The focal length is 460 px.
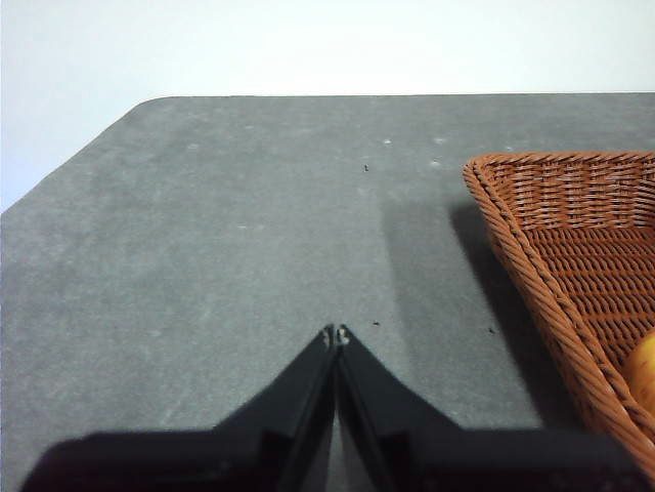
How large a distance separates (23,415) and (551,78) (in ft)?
2.543

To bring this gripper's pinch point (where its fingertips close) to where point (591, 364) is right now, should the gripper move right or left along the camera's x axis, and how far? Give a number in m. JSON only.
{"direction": "right", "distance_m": 0.104}

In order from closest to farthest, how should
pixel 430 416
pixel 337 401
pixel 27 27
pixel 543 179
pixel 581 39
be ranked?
pixel 430 416
pixel 337 401
pixel 543 179
pixel 27 27
pixel 581 39

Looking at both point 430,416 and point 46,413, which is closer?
point 430,416

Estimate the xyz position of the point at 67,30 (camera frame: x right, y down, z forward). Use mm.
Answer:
(-380, -306, 659)

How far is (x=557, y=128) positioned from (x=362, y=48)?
0.297m

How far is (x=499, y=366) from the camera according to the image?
27.2cm

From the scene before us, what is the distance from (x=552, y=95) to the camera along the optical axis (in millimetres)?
715

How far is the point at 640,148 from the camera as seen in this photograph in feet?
1.782

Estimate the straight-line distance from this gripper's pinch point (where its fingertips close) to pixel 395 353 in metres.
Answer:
0.158

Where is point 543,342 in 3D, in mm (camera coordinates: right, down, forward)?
(127, 59, 285)

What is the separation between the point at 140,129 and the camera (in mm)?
614

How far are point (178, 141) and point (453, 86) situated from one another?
0.426 meters

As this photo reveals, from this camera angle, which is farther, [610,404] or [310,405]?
[610,404]

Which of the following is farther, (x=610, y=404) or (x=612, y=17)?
(x=612, y=17)

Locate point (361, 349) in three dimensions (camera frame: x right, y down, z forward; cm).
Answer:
(0.7, 2.5, 11.5)

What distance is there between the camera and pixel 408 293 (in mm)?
328

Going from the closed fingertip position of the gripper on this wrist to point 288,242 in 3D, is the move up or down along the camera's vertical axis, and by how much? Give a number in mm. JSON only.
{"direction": "up", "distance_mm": 30}

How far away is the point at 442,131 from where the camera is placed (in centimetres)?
59.5

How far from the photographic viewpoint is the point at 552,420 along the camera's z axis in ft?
0.794

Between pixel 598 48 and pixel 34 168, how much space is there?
90.9cm

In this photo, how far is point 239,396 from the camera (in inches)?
10.07

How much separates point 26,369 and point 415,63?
63.3cm

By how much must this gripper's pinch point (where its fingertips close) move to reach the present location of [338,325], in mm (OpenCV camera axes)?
(2, 24, 169)

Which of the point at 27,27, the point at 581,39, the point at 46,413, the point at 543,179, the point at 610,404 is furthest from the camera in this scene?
the point at 581,39

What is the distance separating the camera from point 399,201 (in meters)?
0.442

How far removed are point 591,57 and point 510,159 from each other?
47.7 centimetres
